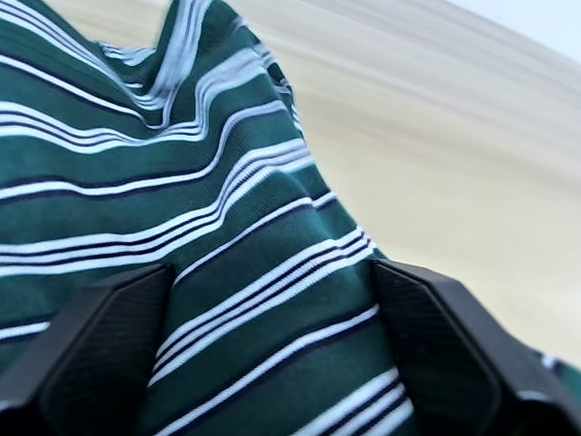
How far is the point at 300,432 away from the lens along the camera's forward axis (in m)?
0.06

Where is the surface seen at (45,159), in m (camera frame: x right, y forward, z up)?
(-0.078, 0.093, 0.019)

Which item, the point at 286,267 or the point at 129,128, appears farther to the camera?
the point at 129,128

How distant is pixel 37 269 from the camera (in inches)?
3.25

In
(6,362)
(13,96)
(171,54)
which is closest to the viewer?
(6,362)

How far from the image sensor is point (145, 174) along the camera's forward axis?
0.10m

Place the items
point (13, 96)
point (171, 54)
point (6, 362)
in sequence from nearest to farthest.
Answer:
1. point (6, 362)
2. point (13, 96)
3. point (171, 54)

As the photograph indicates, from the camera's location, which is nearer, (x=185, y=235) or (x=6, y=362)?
(x=6, y=362)

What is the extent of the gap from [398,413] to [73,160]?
12.4 cm

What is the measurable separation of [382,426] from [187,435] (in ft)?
0.15

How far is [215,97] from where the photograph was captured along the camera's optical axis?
5.13 inches

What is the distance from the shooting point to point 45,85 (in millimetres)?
104

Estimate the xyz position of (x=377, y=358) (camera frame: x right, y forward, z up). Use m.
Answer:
(0.022, 0.075, -0.036)

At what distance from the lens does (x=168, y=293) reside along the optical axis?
88 millimetres

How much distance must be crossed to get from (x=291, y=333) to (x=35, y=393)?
0.172 ft

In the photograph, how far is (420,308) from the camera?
6.8 cm

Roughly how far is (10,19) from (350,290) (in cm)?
14.6

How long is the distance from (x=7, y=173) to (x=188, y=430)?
87 millimetres

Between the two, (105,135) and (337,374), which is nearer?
(337,374)

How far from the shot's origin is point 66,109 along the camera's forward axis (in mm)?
108

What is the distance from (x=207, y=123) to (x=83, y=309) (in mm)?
88

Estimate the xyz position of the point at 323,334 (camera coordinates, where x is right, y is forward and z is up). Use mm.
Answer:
(9, 77, -31)

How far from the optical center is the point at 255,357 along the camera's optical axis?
7.5 centimetres
